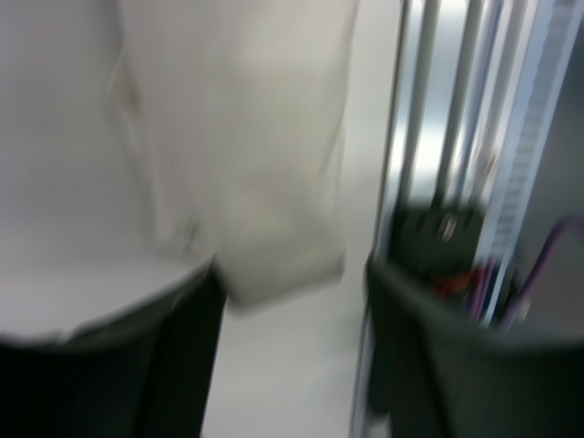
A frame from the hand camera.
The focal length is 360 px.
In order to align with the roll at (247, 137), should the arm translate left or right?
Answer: The lateral correction needed for the roll at (247, 137) is to the left.
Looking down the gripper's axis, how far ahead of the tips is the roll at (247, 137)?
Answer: Only counting the approach direction, the roll at (247, 137) is forward of the fingertip plane by 1.5 cm.
